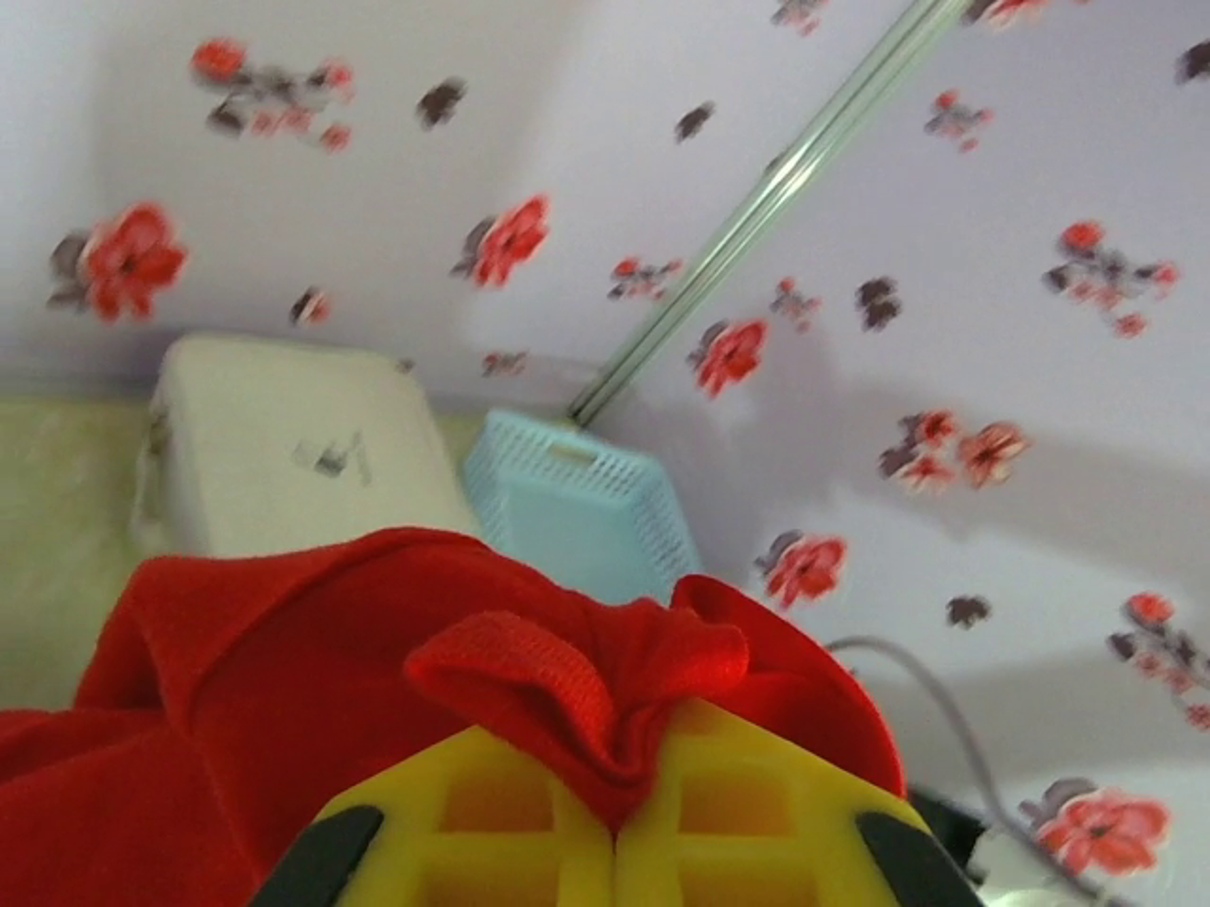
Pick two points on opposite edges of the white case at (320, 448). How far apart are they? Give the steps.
Actual span: about 23.9 cm
Edge pixels: (151, 444), (449, 452)
Span in the image = sqrt((449 - 151)^2 + (452 - 444)^2) = 298 px
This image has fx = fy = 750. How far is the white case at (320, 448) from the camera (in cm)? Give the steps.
Distance from the camera = focal length * actual span / span in the image = 750 * 23.9 / 298 = 60.2 cm
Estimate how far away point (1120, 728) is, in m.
0.66
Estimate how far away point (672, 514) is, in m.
0.93
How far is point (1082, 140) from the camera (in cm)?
67.9
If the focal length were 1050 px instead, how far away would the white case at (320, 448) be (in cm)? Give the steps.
Distance from the camera = focal length * actual span / span in the image = 1050 * 23.9 / 298 = 84.2 cm
